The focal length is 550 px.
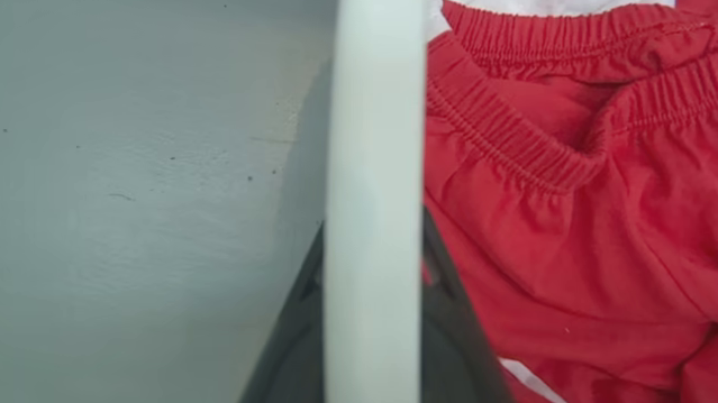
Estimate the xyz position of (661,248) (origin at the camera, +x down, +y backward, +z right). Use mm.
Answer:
(16, -180, 102)

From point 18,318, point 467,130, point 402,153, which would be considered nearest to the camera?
point 402,153

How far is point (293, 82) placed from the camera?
234 millimetres

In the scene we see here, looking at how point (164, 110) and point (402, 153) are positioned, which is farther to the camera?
point (164, 110)

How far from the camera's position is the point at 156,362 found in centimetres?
22.4

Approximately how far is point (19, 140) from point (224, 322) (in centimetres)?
11.0

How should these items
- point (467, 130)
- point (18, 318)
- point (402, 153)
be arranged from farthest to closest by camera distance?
point (18, 318), point (467, 130), point (402, 153)

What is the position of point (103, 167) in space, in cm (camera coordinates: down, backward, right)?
(-1.4, -22.4, -10.3)

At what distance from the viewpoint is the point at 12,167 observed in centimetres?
21.9

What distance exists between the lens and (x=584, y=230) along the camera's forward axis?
0.18m

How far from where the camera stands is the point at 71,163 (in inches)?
8.75

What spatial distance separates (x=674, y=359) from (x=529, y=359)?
0.191 feet

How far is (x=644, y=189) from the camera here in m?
0.18

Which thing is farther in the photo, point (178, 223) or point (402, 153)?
point (178, 223)

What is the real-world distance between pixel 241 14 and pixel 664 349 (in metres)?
0.22

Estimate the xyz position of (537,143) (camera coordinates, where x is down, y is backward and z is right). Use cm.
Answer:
(-1.8, -16.6, 5.5)

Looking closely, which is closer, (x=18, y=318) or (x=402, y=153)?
(x=402, y=153)

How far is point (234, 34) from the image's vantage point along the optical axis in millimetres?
233

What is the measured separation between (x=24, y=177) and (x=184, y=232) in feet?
0.22

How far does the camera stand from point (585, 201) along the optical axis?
0.599 ft

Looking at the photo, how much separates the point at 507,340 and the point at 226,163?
132mm

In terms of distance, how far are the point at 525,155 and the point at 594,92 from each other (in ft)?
0.14

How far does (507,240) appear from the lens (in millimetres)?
177
